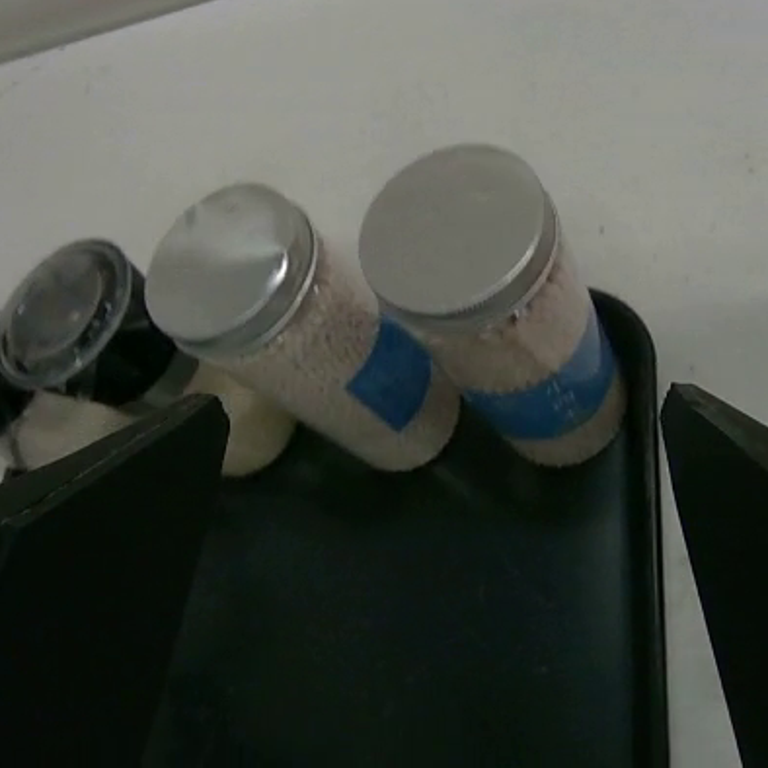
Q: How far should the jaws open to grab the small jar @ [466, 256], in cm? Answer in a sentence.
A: The width of the small jar @ [466, 256] is 5.0 cm.
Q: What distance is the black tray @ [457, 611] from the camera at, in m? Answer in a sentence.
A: Along the camera's viewing axis, the black tray @ [457, 611] is 0.317 m out.
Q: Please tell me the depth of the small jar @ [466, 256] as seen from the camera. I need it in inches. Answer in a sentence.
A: Relative to the camera, the small jar @ [466, 256] sits at a depth of 8.4 in.
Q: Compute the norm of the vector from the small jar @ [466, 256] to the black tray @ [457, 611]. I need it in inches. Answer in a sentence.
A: The black tray @ [457, 611] lies at a distance from the small jar @ [466, 256] of about 6.8 in.
